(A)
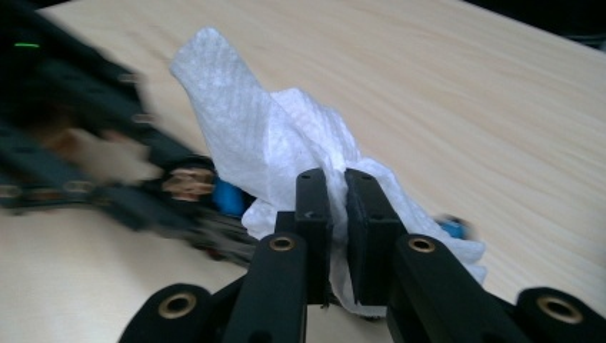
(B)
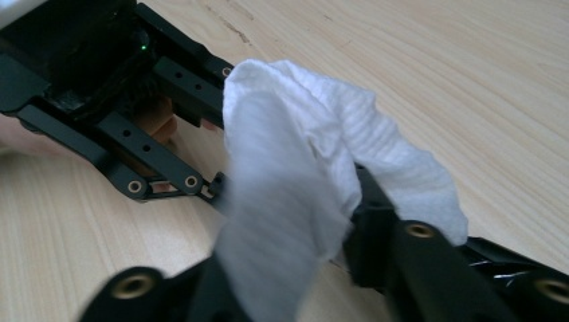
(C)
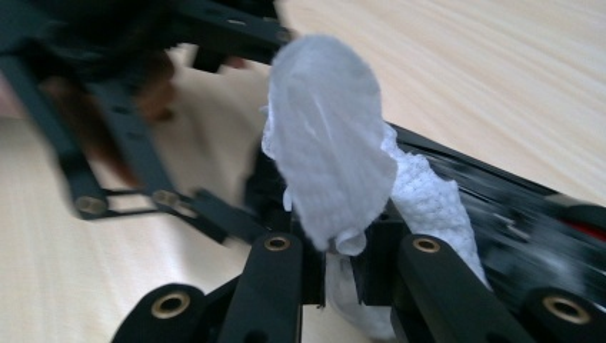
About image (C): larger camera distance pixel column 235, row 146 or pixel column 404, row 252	Pixel column 235, row 146
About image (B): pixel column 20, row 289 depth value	0.177 m
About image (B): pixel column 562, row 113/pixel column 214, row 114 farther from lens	Pixel column 562, row 113
